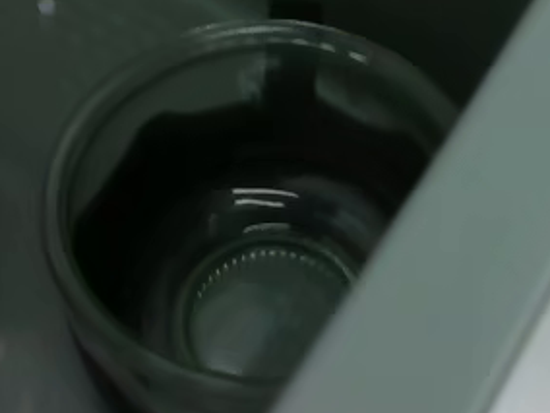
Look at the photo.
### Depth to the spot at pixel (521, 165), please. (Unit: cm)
7.5cm

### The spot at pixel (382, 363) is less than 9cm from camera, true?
yes

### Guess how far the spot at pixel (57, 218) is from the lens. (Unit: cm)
19.5cm

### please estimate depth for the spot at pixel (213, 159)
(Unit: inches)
9.3in

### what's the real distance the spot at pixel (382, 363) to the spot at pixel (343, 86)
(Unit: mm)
159mm

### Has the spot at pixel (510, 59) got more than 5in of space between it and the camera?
no

